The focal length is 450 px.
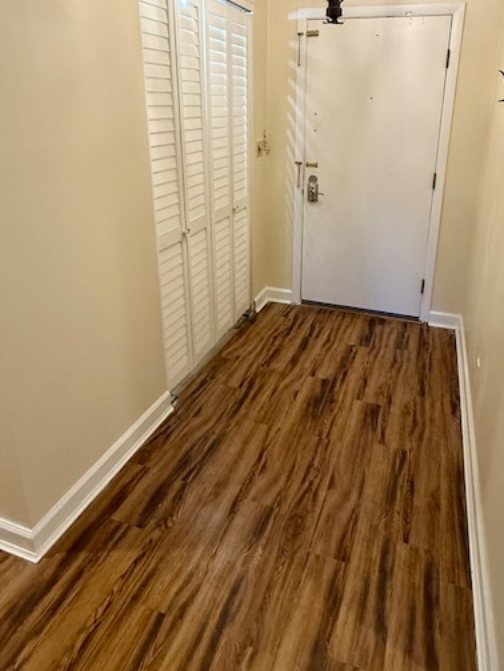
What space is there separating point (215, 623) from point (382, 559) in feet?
1.88

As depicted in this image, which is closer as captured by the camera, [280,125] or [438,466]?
[438,466]

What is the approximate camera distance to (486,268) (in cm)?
207

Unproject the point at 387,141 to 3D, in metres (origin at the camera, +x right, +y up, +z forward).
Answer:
(0.89, 1.28, 2.69)

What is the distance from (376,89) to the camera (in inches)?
101

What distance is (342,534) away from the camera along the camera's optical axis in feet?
5.83

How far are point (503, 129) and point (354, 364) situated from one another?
5.00ft

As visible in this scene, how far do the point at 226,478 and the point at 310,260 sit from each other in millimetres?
1773

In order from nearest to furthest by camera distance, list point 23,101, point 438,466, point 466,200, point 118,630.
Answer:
point 23,101
point 118,630
point 438,466
point 466,200

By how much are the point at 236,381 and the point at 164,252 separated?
0.88m

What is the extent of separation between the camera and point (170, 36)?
5.89 ft

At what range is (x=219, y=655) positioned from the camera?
57.8 inches

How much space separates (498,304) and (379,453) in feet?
2.79

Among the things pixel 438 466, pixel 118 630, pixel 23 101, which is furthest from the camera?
pixel 438 466

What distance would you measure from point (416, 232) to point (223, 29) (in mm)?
1741

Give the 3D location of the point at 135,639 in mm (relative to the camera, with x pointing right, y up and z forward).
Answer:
(-315, -835, 1527)

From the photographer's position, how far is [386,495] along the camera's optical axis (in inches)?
75.1

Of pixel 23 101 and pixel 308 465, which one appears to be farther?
pixel 308 465

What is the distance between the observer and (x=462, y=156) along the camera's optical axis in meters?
2.56

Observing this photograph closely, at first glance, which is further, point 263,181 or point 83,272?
point 263,181

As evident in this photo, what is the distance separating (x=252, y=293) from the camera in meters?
3.27

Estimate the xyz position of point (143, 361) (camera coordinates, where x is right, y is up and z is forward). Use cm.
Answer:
(-47, -9, 214)

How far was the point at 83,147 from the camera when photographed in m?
1.51
